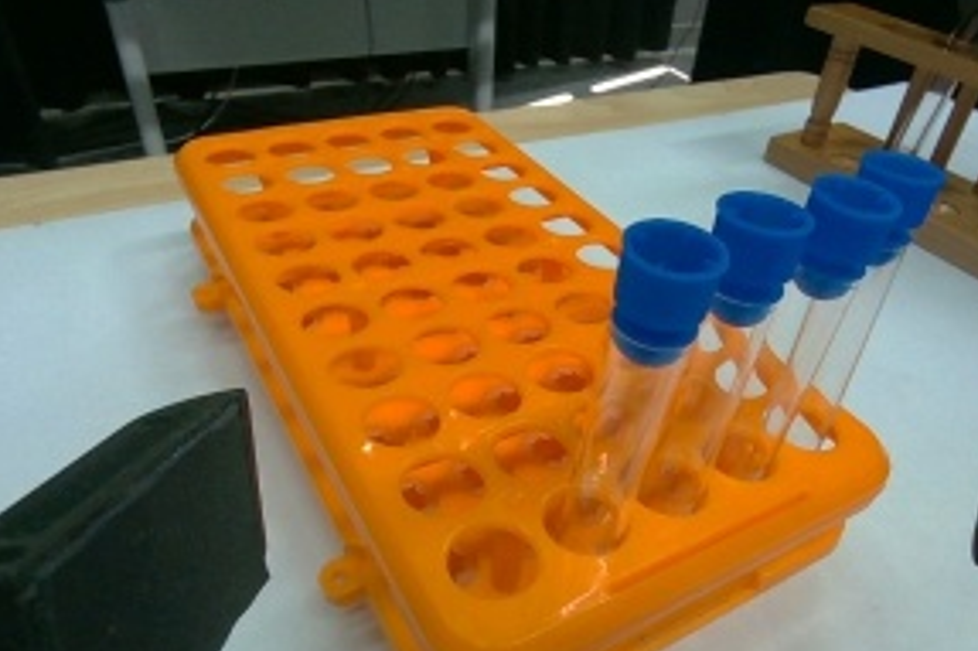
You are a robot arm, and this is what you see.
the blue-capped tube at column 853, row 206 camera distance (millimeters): 139
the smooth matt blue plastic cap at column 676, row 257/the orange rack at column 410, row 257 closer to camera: smooth matt blue plastic cap
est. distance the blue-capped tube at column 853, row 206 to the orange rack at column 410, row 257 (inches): 5
